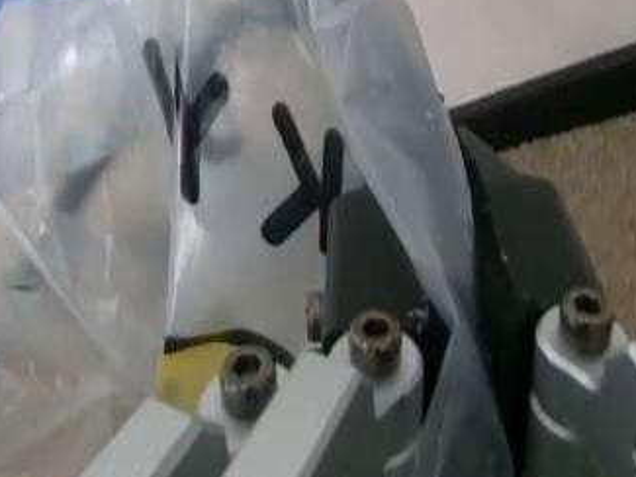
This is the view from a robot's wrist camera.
The distance from the camera to the spot at x=501, y=307 is 0.096 metres.
The distance from the camera to the spot at x=220, y=65 is 0.149 metres.
The distance from the camera to the spot at x=635, y=108 is 0.489 metres.
The distance from the camera to the spot at x=629, y=251 is 0.459 metres.
The distance from the camera to the spot at x=523, y=100 is 0.514 metres.
